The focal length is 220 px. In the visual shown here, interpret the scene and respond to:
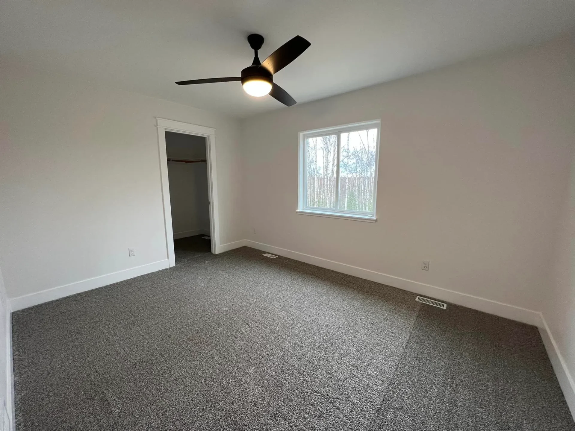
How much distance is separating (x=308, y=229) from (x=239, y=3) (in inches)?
111

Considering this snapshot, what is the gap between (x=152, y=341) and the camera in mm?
1903

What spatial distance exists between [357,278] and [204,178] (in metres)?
4.33

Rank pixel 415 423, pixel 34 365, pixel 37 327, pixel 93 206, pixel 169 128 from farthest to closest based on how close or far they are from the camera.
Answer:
1. pixel 169 128
2. pixel 93 206
3. pixel 37 327
4. pixel 34 365
5. pixel 415 423

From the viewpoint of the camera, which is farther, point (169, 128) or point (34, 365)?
point (169, 128)

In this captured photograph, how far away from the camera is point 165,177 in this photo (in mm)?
3387

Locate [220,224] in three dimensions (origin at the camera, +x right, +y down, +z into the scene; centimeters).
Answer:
(-128, 18, 423)

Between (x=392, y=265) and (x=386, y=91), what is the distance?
2.14 meters

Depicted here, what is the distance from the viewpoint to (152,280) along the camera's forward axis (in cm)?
308

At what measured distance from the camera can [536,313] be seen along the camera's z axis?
6.77ft

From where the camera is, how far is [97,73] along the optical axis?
2.42 m

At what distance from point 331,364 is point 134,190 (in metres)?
3.20

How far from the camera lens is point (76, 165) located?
2.63 m

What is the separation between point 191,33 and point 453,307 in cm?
357

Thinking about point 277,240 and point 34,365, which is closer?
point 34,365

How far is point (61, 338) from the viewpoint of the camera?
1930 millimetres

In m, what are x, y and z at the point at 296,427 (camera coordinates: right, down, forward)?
(0.05, 1.17, 1.23)

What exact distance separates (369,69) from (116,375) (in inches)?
136

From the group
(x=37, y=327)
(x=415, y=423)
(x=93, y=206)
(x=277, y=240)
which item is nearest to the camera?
(x=415, y=423)

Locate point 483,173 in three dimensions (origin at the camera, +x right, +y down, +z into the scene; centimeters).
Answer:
(193, -41, 219)

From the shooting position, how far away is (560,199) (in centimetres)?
189

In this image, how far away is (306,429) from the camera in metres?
1.22

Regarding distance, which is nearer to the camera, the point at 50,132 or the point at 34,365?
the point at 34,365
